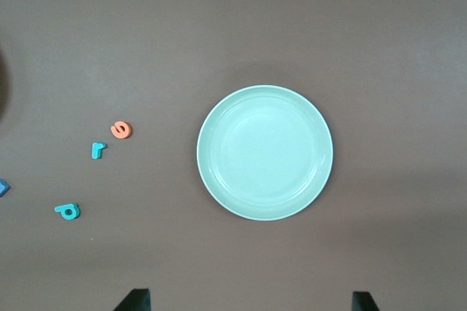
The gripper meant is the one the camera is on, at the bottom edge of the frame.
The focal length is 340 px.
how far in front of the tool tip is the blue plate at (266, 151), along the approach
366 mm
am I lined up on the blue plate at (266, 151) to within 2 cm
Nope
